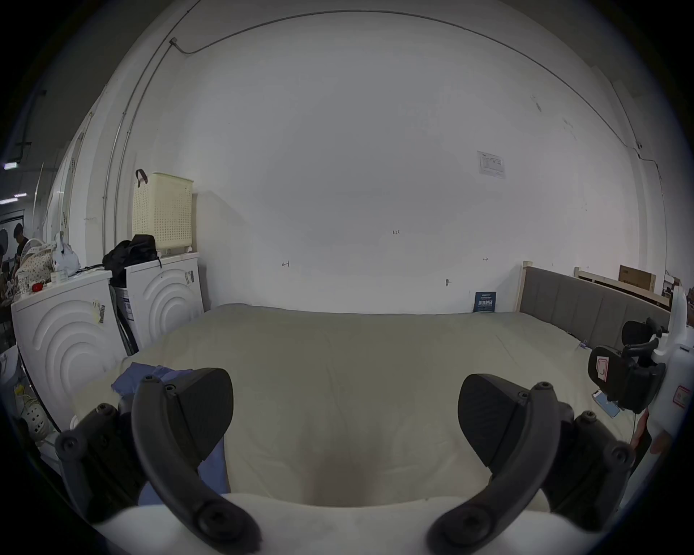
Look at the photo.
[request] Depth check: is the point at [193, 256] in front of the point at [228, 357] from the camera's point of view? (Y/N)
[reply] N
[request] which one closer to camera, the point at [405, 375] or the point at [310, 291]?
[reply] point at [405, 375]
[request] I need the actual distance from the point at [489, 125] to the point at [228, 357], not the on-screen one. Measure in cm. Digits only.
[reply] 195.3
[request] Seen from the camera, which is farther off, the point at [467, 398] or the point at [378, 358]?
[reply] point at [378, 358]
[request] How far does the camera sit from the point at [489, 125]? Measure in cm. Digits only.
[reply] 91.8
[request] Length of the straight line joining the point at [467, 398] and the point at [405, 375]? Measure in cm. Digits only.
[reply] 56.6
